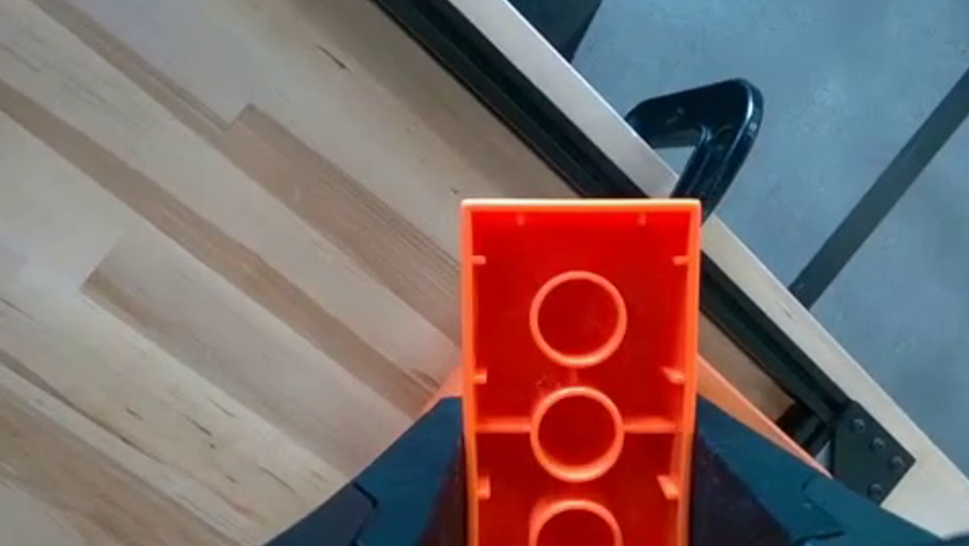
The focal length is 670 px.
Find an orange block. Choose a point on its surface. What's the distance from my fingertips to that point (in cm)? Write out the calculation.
Where the fingertips would meet: pixel (565, 422), depth: about 10.9 cm
Orange block: pixel (579, 432), depth: about 9.1 cm
Ahead = object depth - fingertip depth = 9.1 - 10.9 = -1.8 cm
Right of the fingertips: about 0.0 cm
Down from the fingertips: about -0.2 cm
Distance = sqrt(ahead^2 + right^2 + down^2) = sqrt((-1.8)^2 + 0.0^2 + (-0.2)^2) = 1.8 cm
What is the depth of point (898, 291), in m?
1.45
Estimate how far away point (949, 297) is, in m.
1.49
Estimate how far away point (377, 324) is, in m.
0.33
